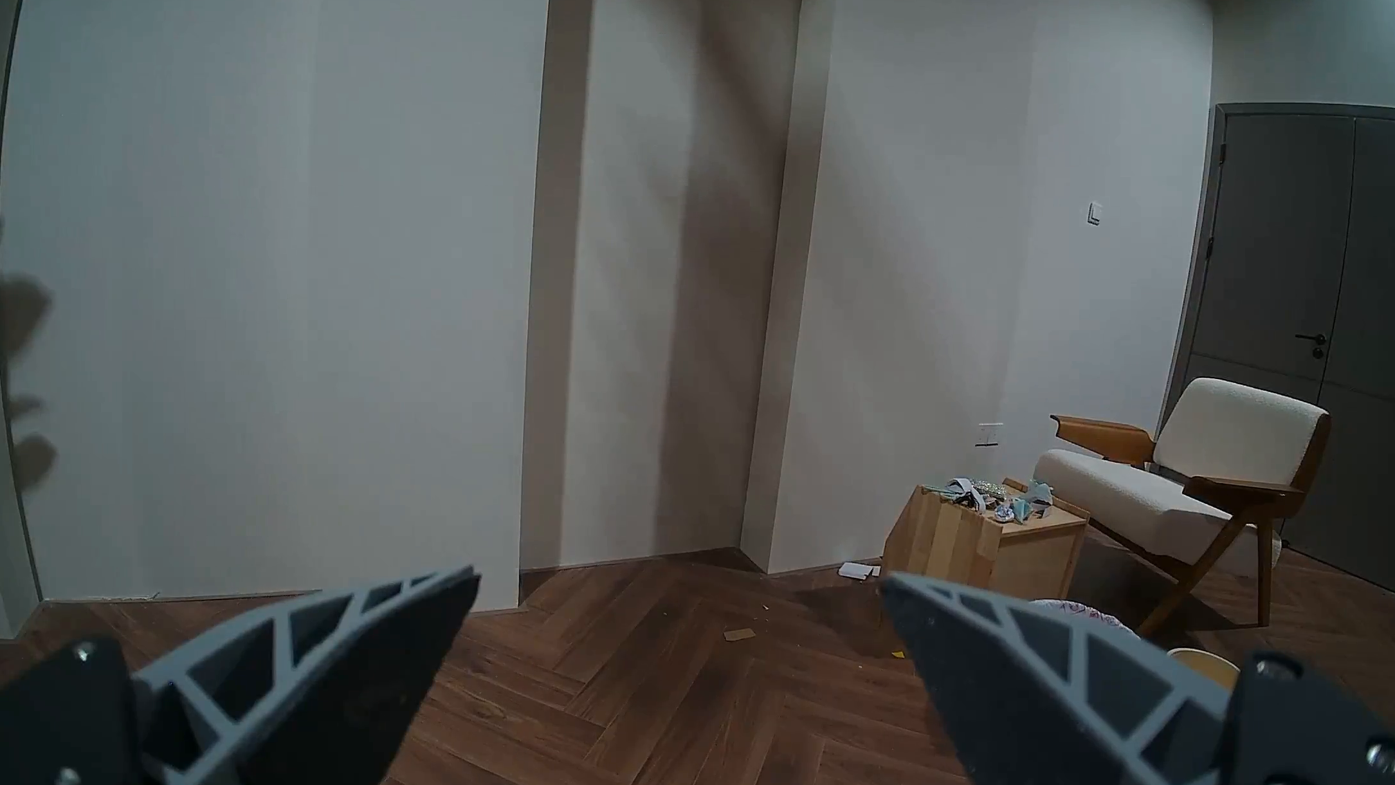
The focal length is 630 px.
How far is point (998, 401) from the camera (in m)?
2.522
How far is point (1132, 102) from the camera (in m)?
2.655
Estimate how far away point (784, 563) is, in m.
2.026
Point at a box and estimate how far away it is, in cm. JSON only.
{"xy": [948, 542], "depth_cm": 164.6}
